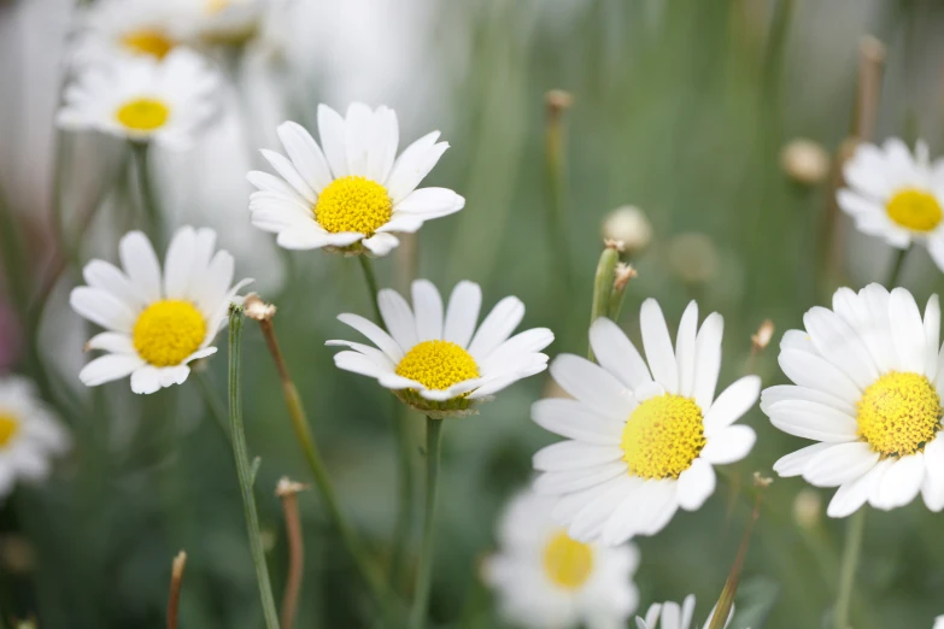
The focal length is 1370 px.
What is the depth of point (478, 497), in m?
0.328
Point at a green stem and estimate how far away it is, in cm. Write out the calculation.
Location: (427, 525)
Endpoints: (420, 627), (437, 419)
Size in pixels = sqrt((437 - 420)**2 + (627 - 419)**2) = 209 px
Physical size ~ 3.4 cm
Depth = focal length * physical size / size in pixels = 1370 * 3.4 / 209 = 22.3 cm
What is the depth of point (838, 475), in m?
0.199
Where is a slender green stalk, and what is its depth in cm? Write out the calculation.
Location: (148, 193)
Endpoints: (138, 142), (158, 250)
Size in pixels = sqrt((158 - 138)**2 + (250 - 142)**2) = 110 px
Physical size ~ 2.2 cm
Depth = focal length * physical size / size in pixels = 1370 * 2.2 / 110 = 27.4 cm
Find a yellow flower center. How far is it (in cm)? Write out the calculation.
Location: (438, 364)
Endpoints: (397, 365), (478, 366)
Size in pixels = sqrt((478 - 397)**2 + (366 - 365)**2) = 81 px
Physical size ~ 1.3 cm
Depth = focal length * physical size / size in pixels = 1370 * 1.3 / 81 = 22.0 cm
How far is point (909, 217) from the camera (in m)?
0.260
